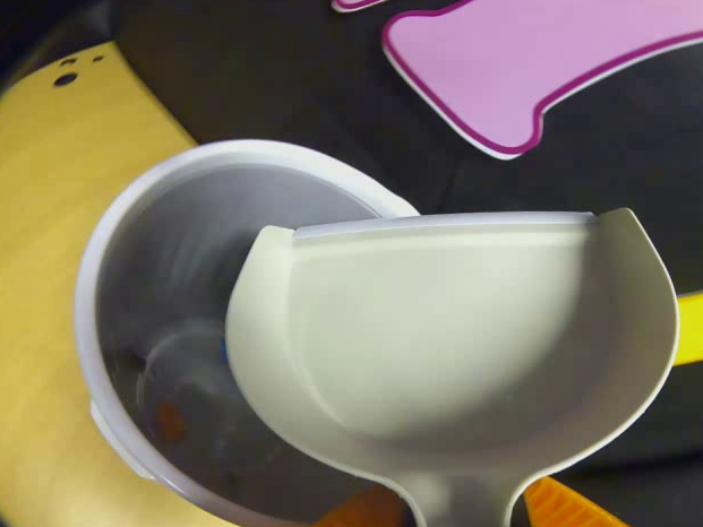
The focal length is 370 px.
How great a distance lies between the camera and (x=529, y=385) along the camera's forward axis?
130mm

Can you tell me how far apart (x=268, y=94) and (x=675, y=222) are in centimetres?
40.2

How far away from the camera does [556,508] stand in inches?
2.90

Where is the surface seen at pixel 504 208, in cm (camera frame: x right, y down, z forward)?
(12.7, -5.7, 28.8)

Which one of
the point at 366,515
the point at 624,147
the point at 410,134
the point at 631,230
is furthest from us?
the point at 410,134

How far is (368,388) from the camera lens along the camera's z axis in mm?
152

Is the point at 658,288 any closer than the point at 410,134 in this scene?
Yes

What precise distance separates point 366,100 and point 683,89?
25.5cm

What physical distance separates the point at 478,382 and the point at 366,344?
2.15 inches

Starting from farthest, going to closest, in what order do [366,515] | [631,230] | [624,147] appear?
1. [624,147]
2. [631,230]
3. [366,515]

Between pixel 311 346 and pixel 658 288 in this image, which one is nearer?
pixel 658 288

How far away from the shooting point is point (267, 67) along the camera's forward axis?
312 mm

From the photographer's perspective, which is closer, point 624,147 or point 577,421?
point 577,421

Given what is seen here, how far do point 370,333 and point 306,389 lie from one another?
0.043 metres

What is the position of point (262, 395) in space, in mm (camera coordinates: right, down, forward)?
(-38, 55, 130)

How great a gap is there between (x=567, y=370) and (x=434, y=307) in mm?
69

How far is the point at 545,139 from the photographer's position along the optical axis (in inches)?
9.29

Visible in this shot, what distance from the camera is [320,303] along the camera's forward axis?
180 mm

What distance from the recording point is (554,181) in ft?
0.823

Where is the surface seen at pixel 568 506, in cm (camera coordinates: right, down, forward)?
(6.2, 8.6, 7.3)

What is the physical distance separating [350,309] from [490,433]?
0.091 meters

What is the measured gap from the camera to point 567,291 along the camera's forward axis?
14.5 centimetres

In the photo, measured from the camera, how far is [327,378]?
0.524 feet
